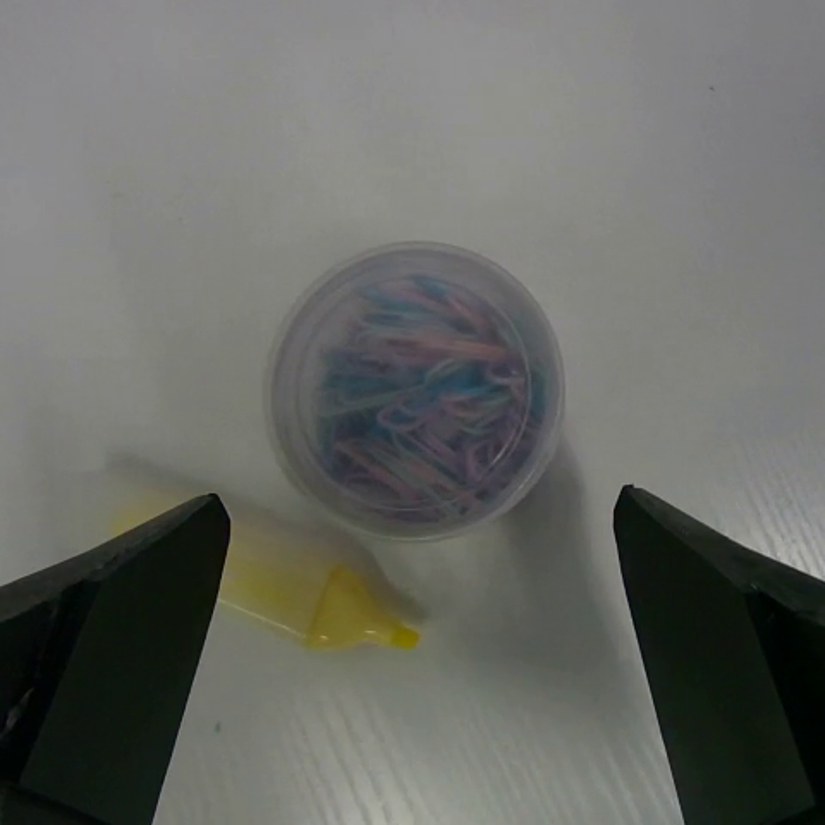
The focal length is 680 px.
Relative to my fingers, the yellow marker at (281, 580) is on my left.
